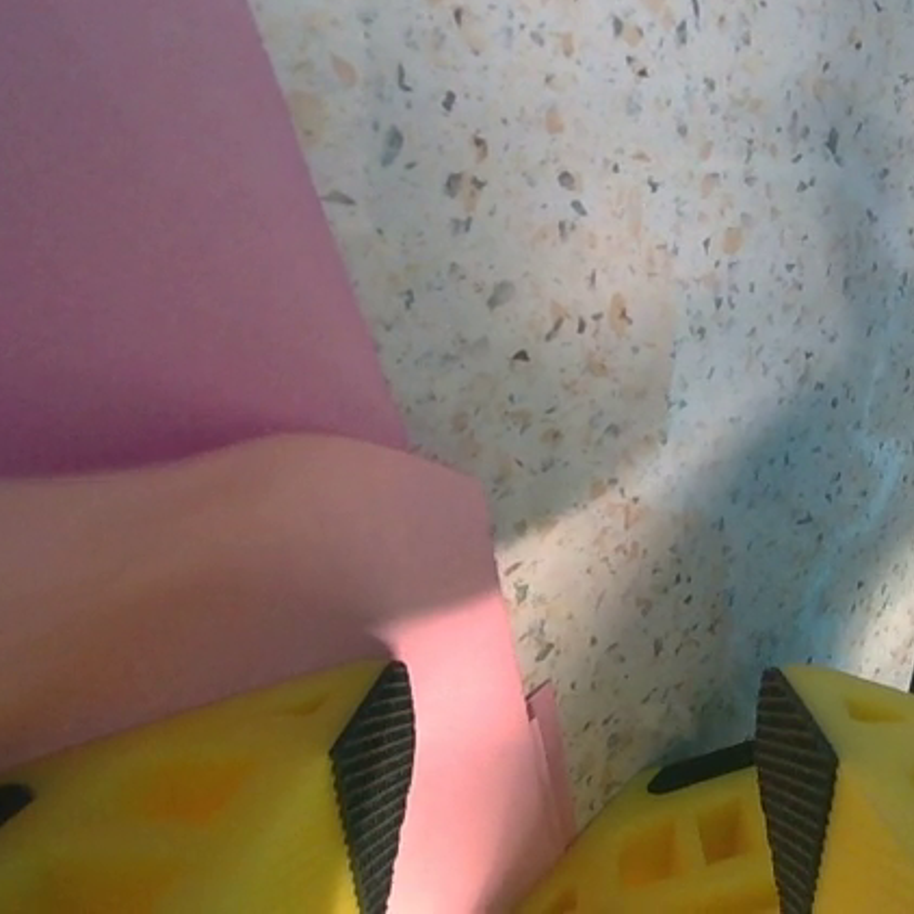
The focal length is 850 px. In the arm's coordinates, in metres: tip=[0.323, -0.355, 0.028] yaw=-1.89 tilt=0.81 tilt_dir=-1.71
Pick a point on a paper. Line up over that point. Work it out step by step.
Paper: pixel (98, 265)
Spot straight below the gripper: (484, 637)
Error right in the image ≈ -0.036 m
Error up in the image ≈ 0.051 m
Image right, in the arm's axes = (cos(yaw), sin(yaw)) = (cos(-1.89), sin(-1.89)) = (-0.314, -0.949)
Image up, in the arm's axes = (-sin(yaw), cos(yaw)) = (0.949, -0.314)
Move = error right × image right + error up × image up = -0.036 × (-0.314, -0.949) + 0.051 × (0.949, -0.314) = (0.060, 0.018) m
Target = tip + move = (0.323, -0.355) + (0.060, 0.018) = (0.383, -0.337) m
Distance to move = √(0.060² + 0.018²) = 0.063 m
Lined up to begin with (within 0.02 m)? 0.063 ≥ 0.02, so no
